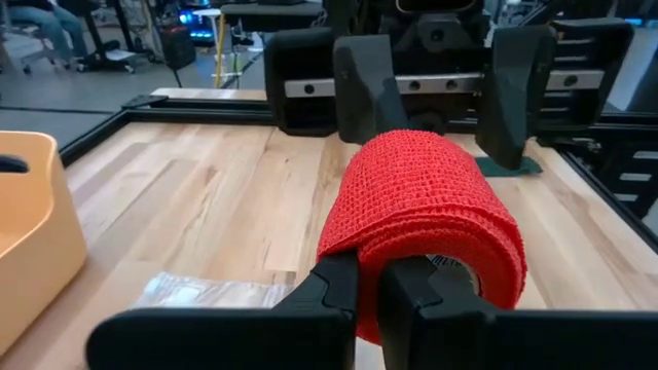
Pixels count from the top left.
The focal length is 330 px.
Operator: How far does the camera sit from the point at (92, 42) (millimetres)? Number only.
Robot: 3563
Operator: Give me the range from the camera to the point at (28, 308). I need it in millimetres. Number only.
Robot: 261
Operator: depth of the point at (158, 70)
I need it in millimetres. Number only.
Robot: 3797
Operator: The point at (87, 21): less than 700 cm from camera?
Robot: Yes
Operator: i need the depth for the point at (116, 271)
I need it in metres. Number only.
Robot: 0.320
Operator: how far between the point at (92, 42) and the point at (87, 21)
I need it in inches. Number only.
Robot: 8.3
